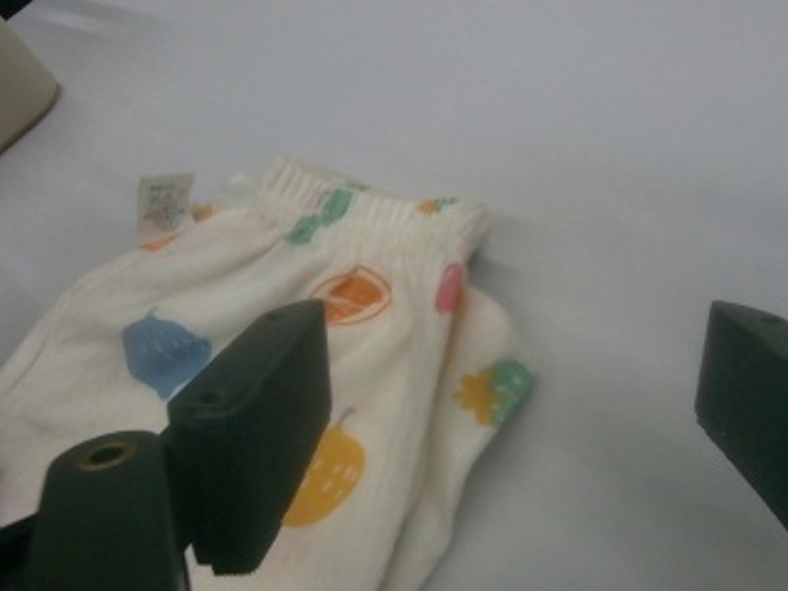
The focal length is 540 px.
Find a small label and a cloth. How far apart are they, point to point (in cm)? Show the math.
Small label: pixel (166, 215), depth: about 19.4 cm
Cloth: pixel (301, 237), depth: about 17.7 cm
Gap across the image: about 5.6 cm
Depth gap = 19.4 - 17.7 = 1.7 cm
Straight-line distance = sqrt(gap across the image^2 + depth gap^2) = sqrt(5.6^2 + 1.7^2) = 5.9 cm
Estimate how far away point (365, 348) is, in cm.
15.6
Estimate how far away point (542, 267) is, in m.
0.171
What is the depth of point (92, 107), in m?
0.297
